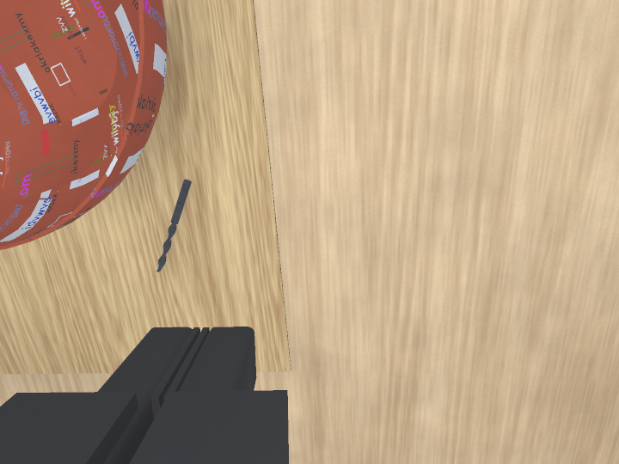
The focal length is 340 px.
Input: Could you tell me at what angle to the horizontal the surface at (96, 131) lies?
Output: About 32°.
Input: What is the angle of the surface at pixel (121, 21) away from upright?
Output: About 58°.
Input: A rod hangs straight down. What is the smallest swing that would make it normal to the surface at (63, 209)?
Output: About 61°.
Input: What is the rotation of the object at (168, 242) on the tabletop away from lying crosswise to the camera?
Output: About 66°.
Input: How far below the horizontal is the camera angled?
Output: About 72°.
